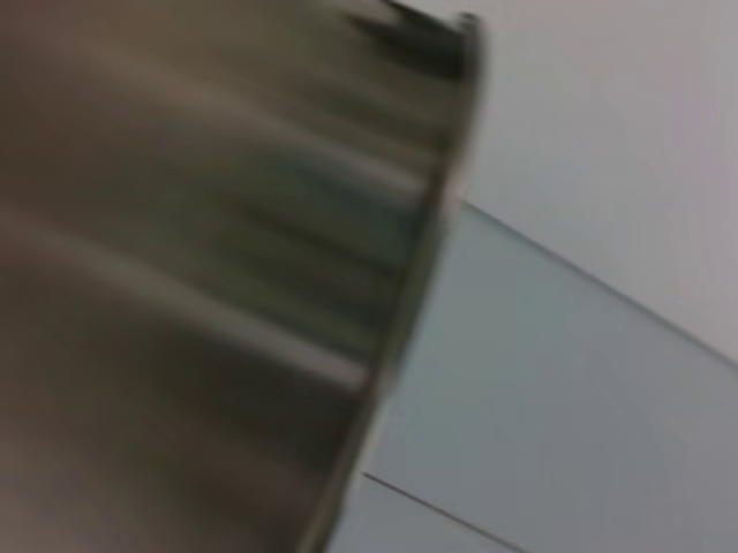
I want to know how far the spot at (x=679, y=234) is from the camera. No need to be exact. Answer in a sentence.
The estimated depth of the spot at (x=679, y=234) from the camera is 0.83 m.

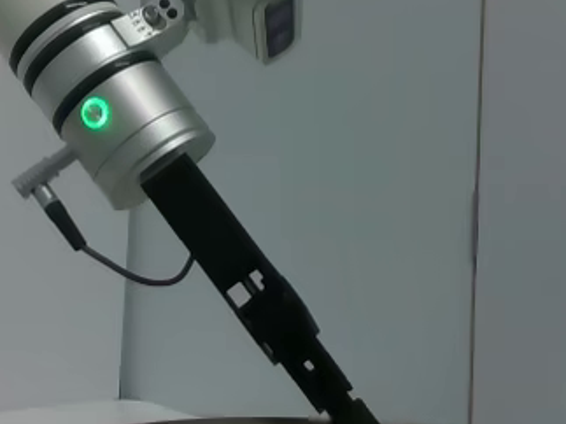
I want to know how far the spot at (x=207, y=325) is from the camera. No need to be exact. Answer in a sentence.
The estimated depth of the spot at (x=207, y=325) from the camera is 0.94 m.

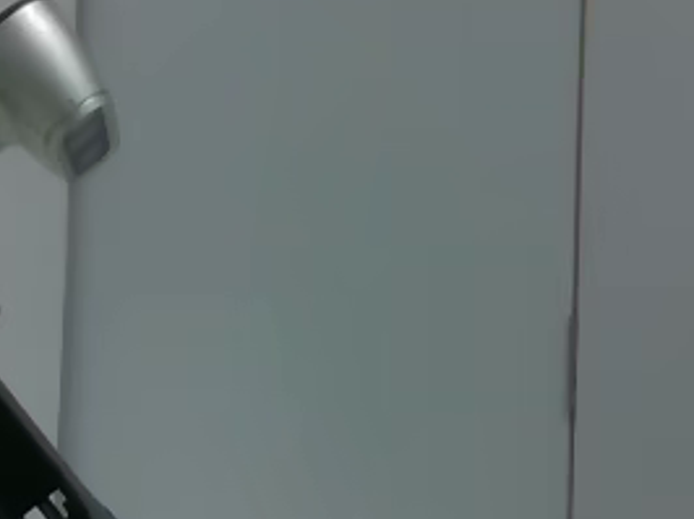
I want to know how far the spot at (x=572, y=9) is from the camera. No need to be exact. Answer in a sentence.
The estimated depth of the spot at (x=572, y=9) from the camera is 0.76 m.

